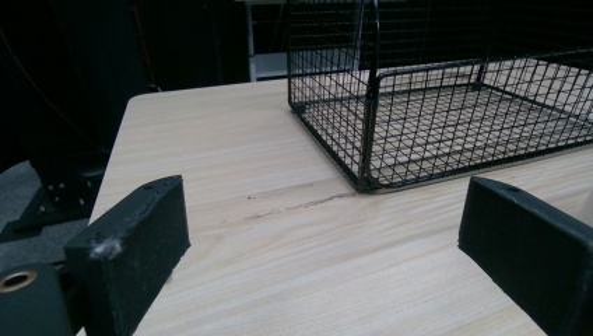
Query: For this image, determine the depth of the dark scratch located at [295, 206]. (in mm)
Result: 238
Query: Could you estimate how far pixel [199, 147] is from the camera? (in mm)
Result: 318
Query: Tell me the distance from the viewpoint to pixel [93, 49]. (in mm)
Result: 1183
Query: Estimate depth: pixel [365, 294]. (in mm)
Result: 171
Query: Is the separation between pixel [242, 98] and the camera under 700 mm? Write 1 for yes and 0 for no.
Result: 1
